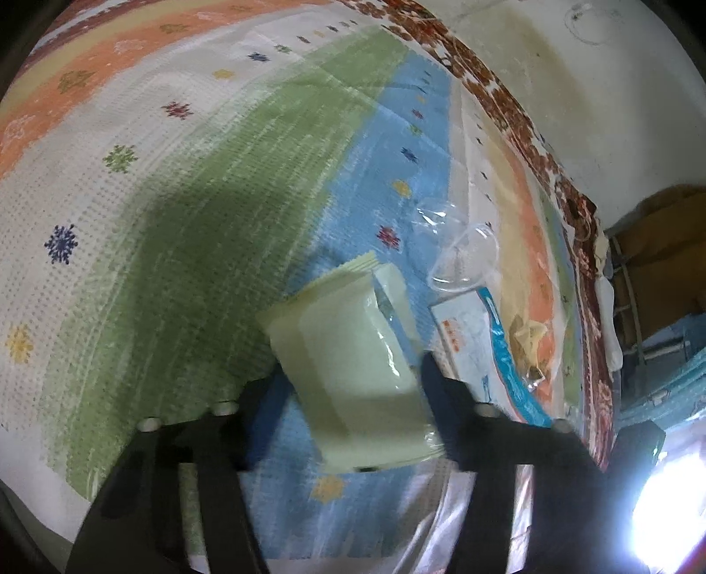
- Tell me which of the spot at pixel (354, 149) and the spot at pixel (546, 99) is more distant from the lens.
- The spot at pixel (546, 99), it's more distant.
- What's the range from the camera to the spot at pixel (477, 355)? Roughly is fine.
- 0.22 meters.
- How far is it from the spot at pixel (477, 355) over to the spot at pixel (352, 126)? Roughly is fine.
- Just about 0.24 meters.
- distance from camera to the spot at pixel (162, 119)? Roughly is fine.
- Close to 0.12 meters.
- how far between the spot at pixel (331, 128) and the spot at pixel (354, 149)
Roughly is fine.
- About 0.03 meters apart.
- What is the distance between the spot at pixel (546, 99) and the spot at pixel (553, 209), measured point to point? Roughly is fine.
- Estimated: 0.45 meters.
